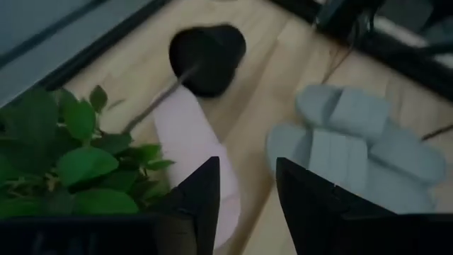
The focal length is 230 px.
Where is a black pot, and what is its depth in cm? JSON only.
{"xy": [208, 47], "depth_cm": 35.1}
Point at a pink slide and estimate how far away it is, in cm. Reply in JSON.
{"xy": [187, 138], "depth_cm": 35.7}
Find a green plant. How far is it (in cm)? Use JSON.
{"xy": [74, 171], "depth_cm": 15.3}
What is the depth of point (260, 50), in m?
0.51
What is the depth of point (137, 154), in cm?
21.7
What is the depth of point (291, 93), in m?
0.48
